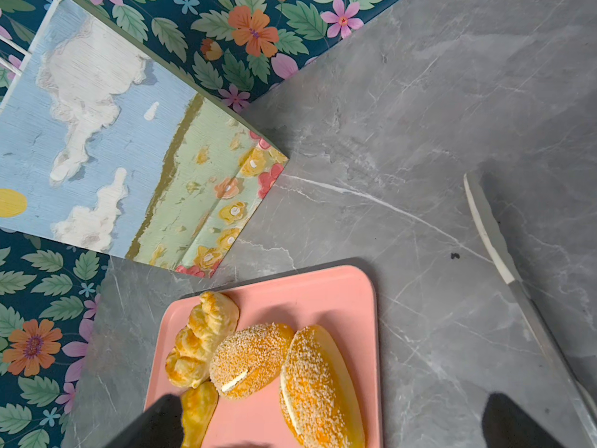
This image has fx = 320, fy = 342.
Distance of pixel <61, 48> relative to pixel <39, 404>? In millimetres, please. 727 millimetres.
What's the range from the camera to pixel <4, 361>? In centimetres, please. 70 centimetres.
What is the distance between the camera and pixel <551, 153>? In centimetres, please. 24 centimetres.
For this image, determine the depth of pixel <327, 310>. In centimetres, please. 33 centimetres.
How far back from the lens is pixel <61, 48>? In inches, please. 12 inches.
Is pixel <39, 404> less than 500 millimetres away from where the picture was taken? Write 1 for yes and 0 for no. 0
